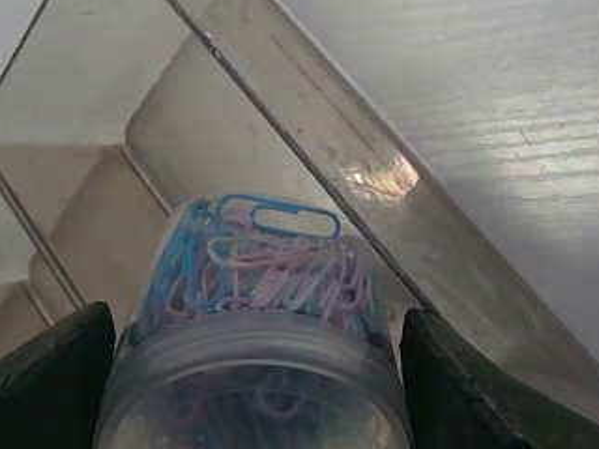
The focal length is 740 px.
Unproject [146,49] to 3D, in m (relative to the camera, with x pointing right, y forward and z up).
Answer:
(-0.048, 0.230, 0.055)

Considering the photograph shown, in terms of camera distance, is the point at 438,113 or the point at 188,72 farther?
the point at 188,72

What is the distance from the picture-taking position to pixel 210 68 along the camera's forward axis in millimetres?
236

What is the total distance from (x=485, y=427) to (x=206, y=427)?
57 millimetres

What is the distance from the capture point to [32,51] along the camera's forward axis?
19.7 cm

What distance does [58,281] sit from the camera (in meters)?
0.275

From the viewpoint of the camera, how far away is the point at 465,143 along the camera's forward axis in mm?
195

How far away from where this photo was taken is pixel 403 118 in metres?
0.203

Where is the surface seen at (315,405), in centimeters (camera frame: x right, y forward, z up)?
(0.3, 12.9, -3.2)

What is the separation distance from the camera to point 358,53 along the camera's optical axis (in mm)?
208

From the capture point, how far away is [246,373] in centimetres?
12.5

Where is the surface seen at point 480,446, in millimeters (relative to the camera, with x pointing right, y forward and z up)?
(22, 91, -27)

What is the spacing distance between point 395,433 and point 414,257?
0.079 meters

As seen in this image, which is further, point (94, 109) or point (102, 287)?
point (102, 287)

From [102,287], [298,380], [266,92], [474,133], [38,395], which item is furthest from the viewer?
[102,287]

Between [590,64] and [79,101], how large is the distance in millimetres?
147

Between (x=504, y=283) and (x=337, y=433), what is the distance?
78mm

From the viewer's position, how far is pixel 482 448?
0.295ft

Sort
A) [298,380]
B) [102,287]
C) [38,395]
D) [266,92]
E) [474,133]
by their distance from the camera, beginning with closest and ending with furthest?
[38,395] < [298,380] < [474,133] < [266,92] < [102,287]

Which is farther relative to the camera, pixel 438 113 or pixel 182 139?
pixel 182 139

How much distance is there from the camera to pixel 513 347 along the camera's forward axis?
0.190m

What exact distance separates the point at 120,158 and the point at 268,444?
6.02 inches

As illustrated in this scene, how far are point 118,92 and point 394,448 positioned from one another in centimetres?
15.3
